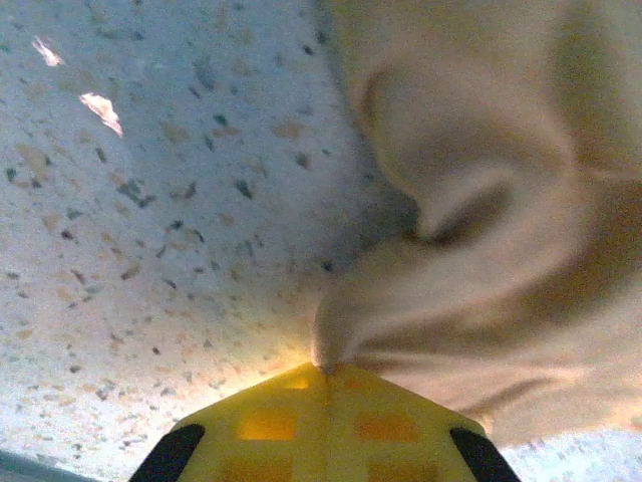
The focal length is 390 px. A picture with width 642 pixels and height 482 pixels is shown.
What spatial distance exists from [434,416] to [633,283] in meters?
0.052

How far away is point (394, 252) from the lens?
7.4 cm

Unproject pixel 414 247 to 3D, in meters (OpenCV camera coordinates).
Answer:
(0.018, 0.001, 0.073)

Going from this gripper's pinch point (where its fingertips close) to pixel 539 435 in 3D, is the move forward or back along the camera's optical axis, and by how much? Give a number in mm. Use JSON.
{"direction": "forward", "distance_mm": 35}

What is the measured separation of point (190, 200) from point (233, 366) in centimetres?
4.5

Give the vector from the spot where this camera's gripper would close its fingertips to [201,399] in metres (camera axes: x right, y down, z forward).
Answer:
(-0.032, 0.006, 0.005)

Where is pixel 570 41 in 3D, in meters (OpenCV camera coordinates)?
(0.037, -0.029, 0.057)

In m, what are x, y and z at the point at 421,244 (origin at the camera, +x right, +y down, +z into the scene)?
(0.019, 0.001, 0.073)

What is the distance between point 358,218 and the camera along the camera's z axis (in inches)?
2.79

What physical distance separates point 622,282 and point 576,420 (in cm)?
6.7

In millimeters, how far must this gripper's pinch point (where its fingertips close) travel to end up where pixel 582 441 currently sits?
107

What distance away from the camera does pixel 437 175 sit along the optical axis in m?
0.065

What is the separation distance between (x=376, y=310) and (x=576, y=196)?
0.143 ft

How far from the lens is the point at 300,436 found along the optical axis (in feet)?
0.200

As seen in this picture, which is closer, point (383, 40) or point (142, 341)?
point (383, 40)

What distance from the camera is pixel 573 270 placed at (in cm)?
8.3

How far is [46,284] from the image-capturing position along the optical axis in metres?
0.072

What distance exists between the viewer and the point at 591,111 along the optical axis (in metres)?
0.062

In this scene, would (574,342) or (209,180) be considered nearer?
(209,180)

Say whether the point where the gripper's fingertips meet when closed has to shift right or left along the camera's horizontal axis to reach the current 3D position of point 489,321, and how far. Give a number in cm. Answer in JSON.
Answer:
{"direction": "right", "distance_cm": 3.7}

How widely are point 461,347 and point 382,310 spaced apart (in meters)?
0.025

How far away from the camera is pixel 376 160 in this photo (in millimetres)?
64

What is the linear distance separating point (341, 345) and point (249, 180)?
0.043 meters

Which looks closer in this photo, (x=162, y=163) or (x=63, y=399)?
(x=162, y=163)

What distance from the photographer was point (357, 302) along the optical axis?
7.9cm
